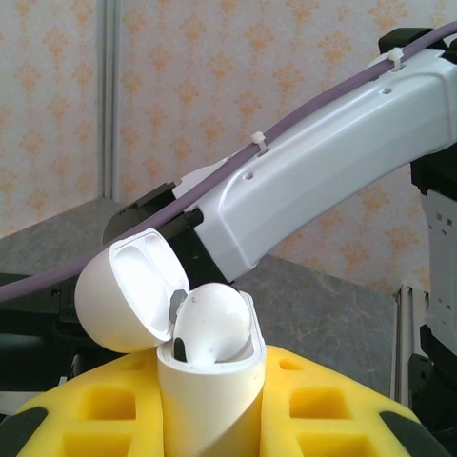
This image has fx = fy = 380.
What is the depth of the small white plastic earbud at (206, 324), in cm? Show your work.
True span ≈ 1.6 cm
Endpoints: (175, 324), (250, 324)
Span in the image = 250 - 175 = 75 px
Distance from the camera = focal length × true span / span in the image = 380 × 1.6 / 75 = 8.1 cm
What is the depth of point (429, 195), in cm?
30.6
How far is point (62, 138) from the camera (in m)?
0.812
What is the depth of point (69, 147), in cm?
83.8
